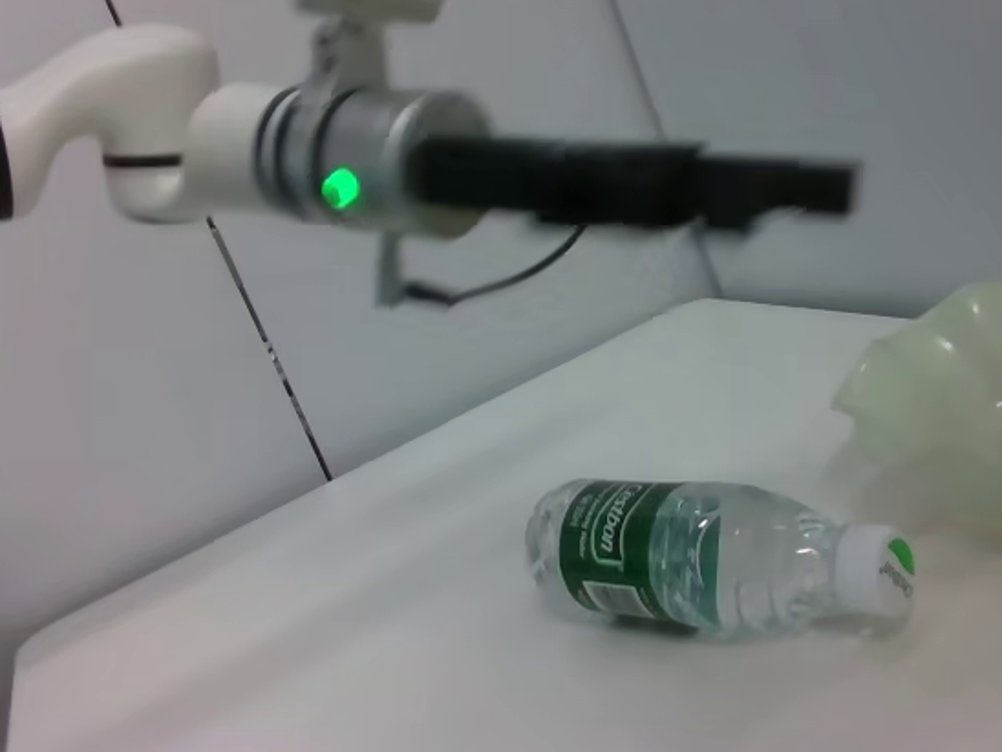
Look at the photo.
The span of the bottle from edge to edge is 2.4 inches.
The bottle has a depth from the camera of 17.5 inches.
